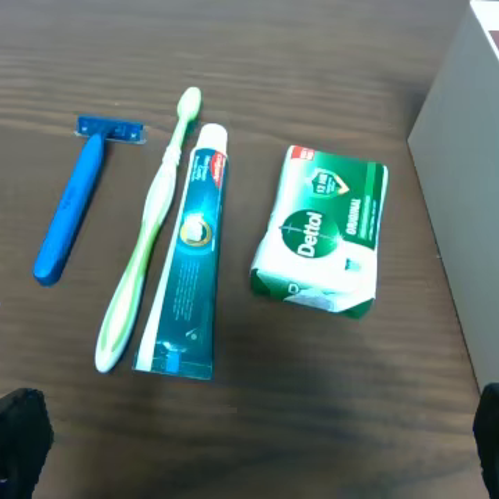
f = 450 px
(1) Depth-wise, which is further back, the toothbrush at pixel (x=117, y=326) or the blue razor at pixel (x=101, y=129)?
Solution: blue razor
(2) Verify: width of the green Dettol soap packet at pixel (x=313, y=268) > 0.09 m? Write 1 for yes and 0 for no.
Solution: 0
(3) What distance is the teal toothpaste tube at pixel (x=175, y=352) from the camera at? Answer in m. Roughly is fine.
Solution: 0.20
